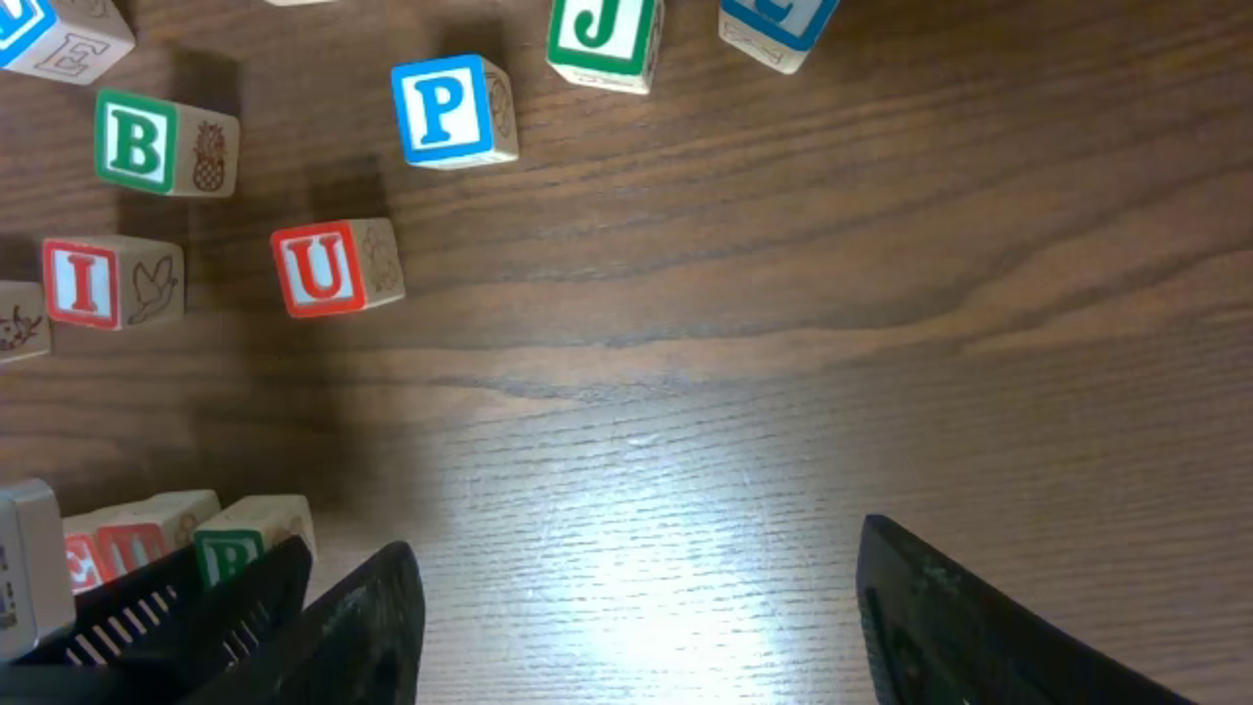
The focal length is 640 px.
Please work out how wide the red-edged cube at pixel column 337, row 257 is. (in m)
0.040 m.
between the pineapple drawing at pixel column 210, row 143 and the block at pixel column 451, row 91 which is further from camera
The pineapple drawing.
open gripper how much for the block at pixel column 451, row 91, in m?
0.036 m.
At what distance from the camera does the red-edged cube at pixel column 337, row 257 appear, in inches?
8.4 in.
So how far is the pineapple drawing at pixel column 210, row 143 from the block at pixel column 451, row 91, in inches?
3.9 in.
